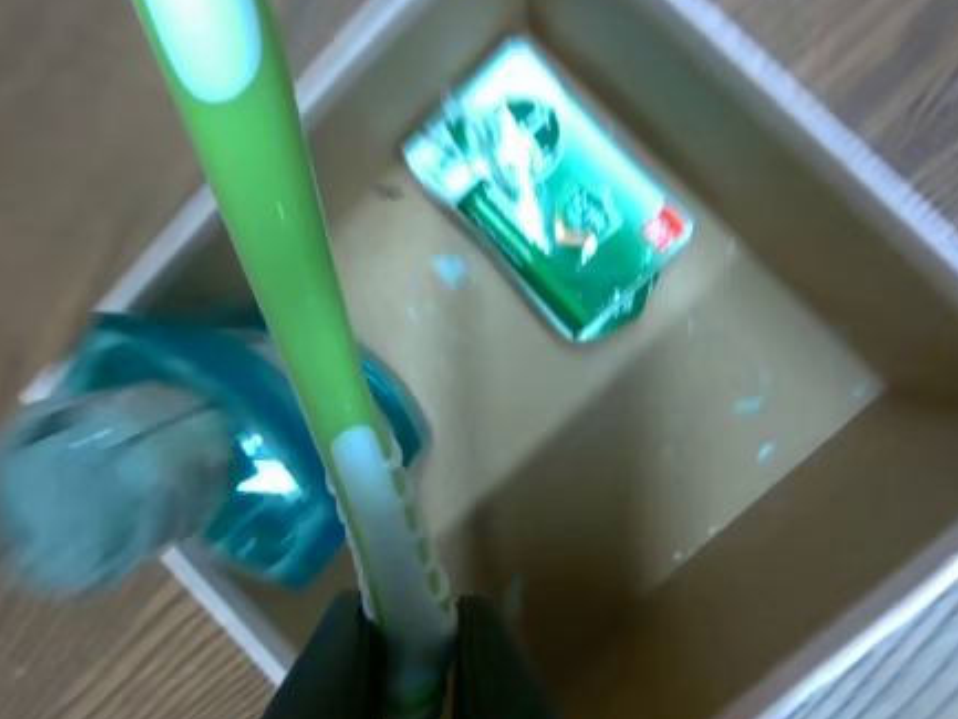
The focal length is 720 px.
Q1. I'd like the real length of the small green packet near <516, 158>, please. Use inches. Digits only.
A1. 3.7

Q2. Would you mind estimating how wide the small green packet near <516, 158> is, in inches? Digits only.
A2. 2.0

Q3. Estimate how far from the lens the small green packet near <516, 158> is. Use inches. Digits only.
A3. 9.3

